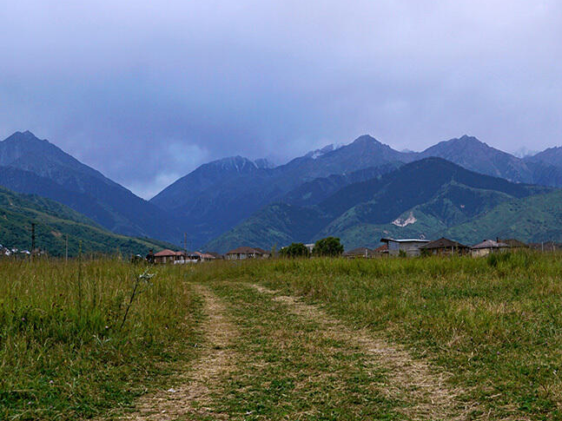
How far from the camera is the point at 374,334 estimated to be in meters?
9.15

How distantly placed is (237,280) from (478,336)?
18546 mm

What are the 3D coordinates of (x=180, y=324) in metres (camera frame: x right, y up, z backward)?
(-2.00, -2.28, -10.14)

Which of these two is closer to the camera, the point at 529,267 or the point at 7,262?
the point at 7,262

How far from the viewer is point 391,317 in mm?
10056

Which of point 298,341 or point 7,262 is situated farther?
point 7,262

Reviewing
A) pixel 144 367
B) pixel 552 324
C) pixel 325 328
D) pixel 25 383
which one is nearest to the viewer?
pixel 25 383

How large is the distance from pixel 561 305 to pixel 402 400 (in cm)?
618

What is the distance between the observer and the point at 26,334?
716 centimetres

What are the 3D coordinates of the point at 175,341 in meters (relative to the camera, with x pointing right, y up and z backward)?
(-1.81, -2.26, -8.74)

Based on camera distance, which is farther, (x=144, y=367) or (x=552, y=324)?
(x=552, y=324)

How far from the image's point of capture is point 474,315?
9.00m

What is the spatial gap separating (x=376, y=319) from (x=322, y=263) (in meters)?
12.6

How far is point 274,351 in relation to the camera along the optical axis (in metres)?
8.00

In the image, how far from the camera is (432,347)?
7.72 m

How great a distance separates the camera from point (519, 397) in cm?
524

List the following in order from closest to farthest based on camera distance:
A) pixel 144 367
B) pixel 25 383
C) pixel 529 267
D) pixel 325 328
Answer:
1. pixel 25 383
2. pixel 144 367
3. pixel 325 328
4. pixel 529 267

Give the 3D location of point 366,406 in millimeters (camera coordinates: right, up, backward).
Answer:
(897, -2061, -5248)

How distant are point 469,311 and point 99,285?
705 centimetres

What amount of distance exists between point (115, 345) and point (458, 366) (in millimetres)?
4908

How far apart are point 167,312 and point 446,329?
5559mm

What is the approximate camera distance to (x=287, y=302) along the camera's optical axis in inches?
564

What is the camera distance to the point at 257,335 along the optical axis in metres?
9.48
